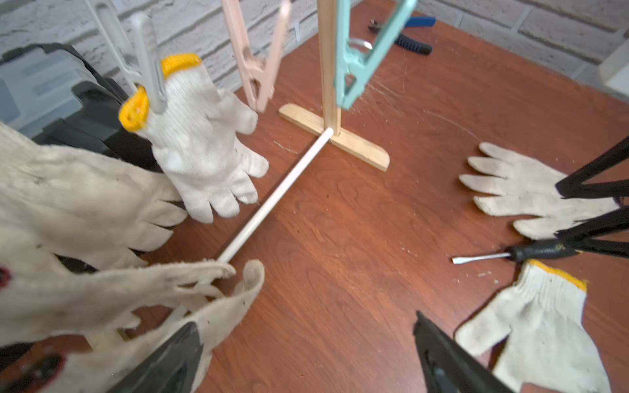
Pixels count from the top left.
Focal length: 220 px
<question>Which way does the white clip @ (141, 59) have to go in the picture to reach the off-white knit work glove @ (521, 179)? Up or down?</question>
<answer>down</answer>
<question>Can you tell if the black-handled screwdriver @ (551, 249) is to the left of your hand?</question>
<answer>No.</answer>
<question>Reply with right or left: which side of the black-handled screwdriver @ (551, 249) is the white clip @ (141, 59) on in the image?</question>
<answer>left</answer>
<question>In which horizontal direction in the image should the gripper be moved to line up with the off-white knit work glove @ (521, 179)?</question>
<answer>right</answer>
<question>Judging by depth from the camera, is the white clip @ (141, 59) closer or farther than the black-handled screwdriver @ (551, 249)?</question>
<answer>closer</answer>
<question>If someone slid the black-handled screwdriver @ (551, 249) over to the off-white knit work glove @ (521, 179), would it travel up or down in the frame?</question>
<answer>up</answer>
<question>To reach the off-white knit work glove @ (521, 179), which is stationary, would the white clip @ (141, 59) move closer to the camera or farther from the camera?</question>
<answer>farther</answer>
